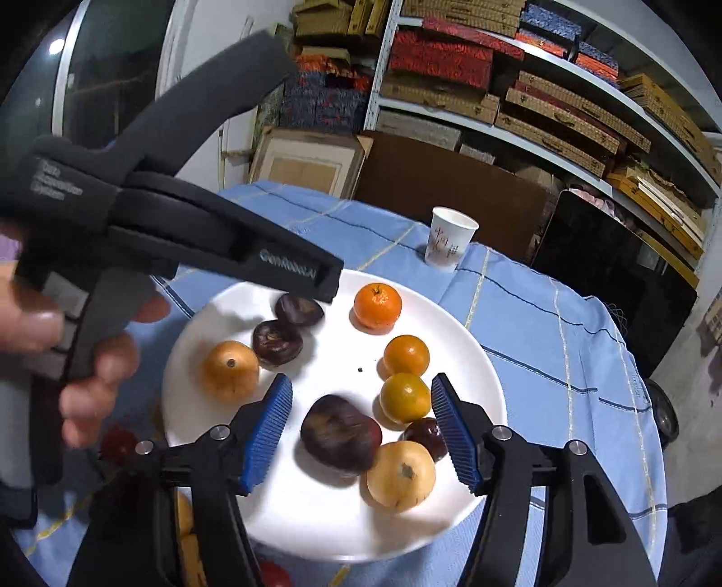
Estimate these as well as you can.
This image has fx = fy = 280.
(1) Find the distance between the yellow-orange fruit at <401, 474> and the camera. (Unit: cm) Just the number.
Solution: 13.3
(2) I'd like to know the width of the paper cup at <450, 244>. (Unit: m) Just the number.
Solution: 0.060
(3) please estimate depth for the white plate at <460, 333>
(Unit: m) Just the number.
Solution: 0.250
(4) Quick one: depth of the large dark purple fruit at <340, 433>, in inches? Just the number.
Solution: 5.6
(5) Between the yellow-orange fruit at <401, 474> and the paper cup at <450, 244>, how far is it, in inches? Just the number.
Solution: 12.8
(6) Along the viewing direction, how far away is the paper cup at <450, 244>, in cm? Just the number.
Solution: 38.0
